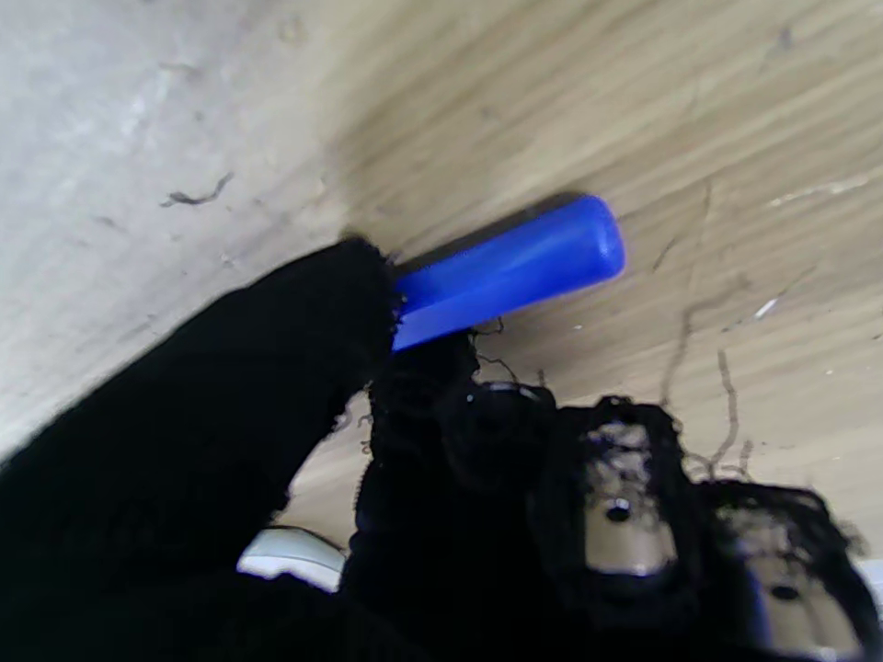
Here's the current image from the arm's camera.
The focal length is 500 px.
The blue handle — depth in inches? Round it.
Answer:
3in
